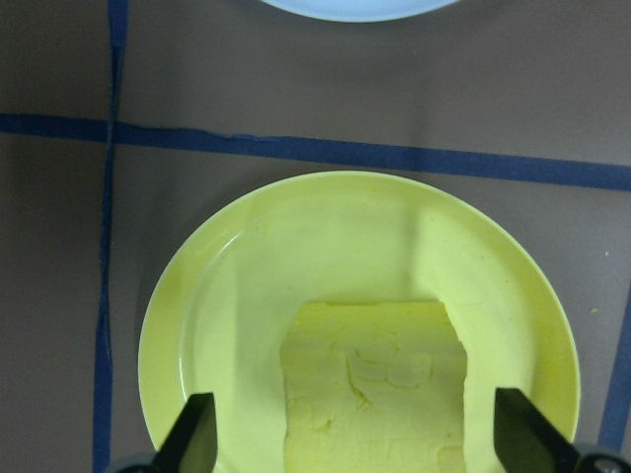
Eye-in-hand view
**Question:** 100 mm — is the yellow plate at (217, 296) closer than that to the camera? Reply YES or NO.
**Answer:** NO

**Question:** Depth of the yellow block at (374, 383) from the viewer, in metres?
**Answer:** 0.167 m

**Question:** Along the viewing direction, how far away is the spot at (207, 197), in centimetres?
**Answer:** 21.9 cm

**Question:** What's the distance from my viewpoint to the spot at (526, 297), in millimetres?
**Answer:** 202 mm

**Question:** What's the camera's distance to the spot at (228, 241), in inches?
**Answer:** 8.5 in

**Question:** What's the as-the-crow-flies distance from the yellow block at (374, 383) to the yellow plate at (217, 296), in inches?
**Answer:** 3.6 in

